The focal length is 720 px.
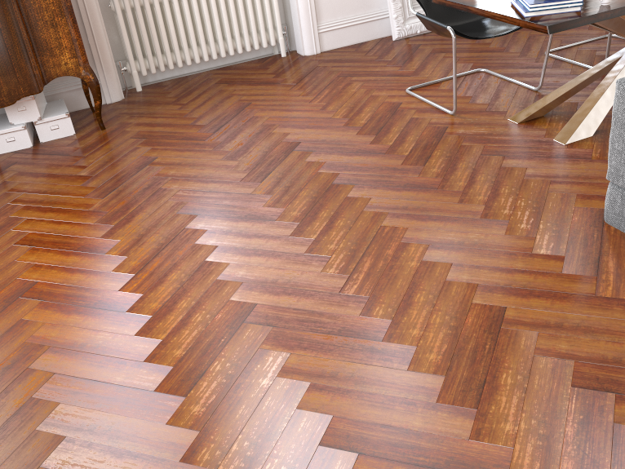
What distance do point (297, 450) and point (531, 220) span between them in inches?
64.6

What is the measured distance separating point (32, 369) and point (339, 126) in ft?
8.23

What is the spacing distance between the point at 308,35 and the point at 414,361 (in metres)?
4.14

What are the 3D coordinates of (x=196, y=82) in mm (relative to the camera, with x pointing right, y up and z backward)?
(-931, 1216, -5862)

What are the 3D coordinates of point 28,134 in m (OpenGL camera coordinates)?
(-1.92, 0.68, -4.96)

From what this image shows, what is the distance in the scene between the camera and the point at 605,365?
2.37 meters

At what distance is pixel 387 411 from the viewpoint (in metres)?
2.32

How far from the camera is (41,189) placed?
14.2ft

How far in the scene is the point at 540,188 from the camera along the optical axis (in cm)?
352

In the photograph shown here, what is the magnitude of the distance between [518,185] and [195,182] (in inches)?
69.9

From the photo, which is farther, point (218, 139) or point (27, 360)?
point (218, 139)

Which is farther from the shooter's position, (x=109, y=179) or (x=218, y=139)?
(x=218, y=139)

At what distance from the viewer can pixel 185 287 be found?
3.15m

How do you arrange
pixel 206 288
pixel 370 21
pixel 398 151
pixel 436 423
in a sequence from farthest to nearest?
pixel 370 21, pixel 398 151, pixel 206 288, pixel 436 423

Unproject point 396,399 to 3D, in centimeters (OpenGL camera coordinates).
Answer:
(28, -54, -236)

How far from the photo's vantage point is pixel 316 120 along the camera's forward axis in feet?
15.6

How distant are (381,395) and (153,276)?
4.37 ft

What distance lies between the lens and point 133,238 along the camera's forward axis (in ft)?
11.9

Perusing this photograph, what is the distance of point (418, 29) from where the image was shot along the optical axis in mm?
6225

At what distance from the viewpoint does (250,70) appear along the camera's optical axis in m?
5.97

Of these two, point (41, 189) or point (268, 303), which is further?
point (41, 189)

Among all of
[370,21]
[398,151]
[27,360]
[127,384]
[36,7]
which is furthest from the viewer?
[370,21]

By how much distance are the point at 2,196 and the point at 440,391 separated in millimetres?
3067
